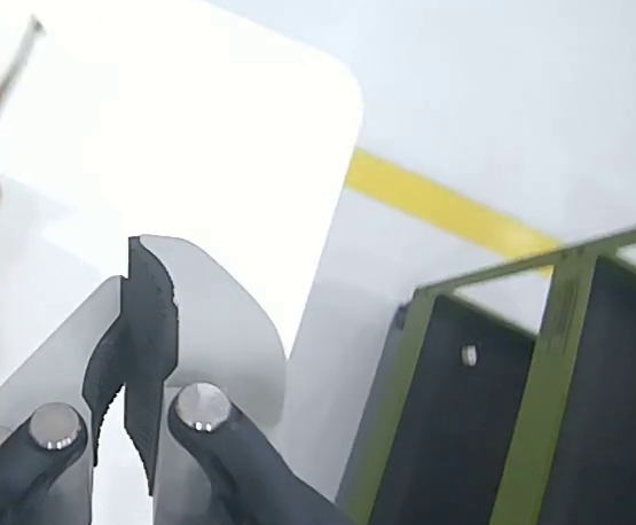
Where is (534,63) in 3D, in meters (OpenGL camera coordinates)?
(0.511, 0.484, -1.548)

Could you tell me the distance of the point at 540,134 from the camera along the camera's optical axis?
1492 mm

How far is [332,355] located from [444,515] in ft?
1.104

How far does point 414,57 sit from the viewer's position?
1399mm

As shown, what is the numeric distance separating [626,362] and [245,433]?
35.23 inches

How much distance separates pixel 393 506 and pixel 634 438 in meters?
0.374

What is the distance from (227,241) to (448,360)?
0.735 metres

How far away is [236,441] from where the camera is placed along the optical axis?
79mm

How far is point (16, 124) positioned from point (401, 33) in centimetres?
115.2

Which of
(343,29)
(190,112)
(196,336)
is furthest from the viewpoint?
(343,29)

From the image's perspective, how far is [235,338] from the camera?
9.8cm

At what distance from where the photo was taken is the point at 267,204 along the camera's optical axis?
19.68 inches

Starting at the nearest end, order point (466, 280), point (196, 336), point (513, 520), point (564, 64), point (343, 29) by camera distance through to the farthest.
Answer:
point (196, 336) → point (513, 520) → point (466, 280) → point (343, 29) → point (564, 64)

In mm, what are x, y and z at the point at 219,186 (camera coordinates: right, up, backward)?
(-87, 67, -485)

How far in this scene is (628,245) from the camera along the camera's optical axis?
82.2 centimetres

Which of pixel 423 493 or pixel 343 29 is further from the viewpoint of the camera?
pixel 343 29

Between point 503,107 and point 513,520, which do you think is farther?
point 503,107

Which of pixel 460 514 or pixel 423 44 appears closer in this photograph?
pixel 460 514

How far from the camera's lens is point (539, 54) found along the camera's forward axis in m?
1.563

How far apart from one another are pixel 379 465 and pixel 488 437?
222 mm

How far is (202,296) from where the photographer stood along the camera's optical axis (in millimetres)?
102

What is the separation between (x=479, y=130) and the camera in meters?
1.421

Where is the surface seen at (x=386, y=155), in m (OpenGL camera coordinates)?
(0.137, 0.231, -1.295)
